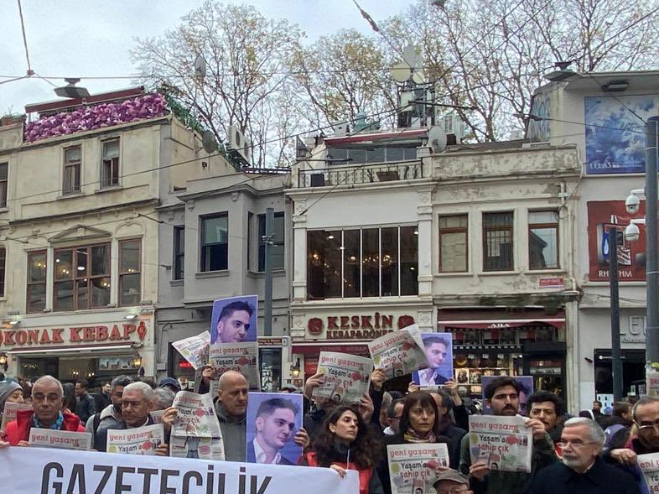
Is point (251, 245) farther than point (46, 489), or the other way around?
point (251, 245)

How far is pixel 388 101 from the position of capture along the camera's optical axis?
106 feet

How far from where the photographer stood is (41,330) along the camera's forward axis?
2912cm

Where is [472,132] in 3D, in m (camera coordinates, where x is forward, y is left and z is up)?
(31.09, -4.96, 3.98)

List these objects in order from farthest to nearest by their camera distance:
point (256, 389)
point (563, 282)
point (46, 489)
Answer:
point (563, 282) > point (256, 389) > point (46, 489)

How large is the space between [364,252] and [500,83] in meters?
9.19

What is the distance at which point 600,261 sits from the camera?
2483 cm

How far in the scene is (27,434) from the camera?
5.63 metres

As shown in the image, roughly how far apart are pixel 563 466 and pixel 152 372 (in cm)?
2367

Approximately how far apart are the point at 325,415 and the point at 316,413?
2.25ft

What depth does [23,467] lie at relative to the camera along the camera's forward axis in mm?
4766

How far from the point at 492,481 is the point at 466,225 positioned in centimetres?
2050

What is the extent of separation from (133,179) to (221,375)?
23872mm

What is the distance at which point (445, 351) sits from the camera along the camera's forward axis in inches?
321

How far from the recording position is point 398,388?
15694 mm

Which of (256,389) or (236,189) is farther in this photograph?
(236,189)

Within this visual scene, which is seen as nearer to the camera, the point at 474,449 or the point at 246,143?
the point at 474,449

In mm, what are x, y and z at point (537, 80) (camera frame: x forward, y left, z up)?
(30689, -7021, 5607)

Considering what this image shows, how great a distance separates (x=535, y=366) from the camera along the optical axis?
80.3 ft

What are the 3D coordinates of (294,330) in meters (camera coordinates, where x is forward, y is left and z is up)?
(26.01, 1.09, -2.61)

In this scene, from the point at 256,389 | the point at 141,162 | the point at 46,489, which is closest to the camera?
the point at 46,489

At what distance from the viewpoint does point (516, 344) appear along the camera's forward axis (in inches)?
970

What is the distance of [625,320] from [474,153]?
6.44 meters
